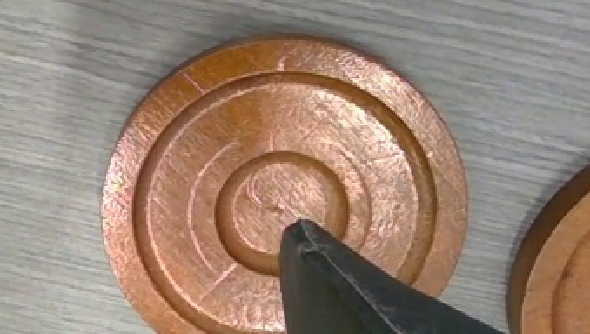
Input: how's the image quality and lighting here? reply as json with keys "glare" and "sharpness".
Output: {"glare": "shiny highlights on the disc", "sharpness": "a bit soft but details are readable"}
Input: camera to the coaster at [253, 176] distance pls
Round it. Spell it out.
Output: Nine inches.
Input: I'd like the distance from the camera to the surface at [514, 289]. Round it. Spell it out.
Output: Ten inches.
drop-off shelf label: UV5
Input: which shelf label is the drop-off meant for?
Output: the drop-off is meant for shelf UV5.
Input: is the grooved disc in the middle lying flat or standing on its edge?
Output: it's lying flat on the surface.
Input: depth of the surface at [148, 75]
Round it. Spell it out.
Output: Nine inches.
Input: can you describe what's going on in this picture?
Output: a round, reddish-brown disc with ring-shaped grooves sits on a grey, wood-grain surface, with part of a similar disc at the right edge. a dark, pointed gripper finger reaches in from the bottom and covers a bit of the main disc.
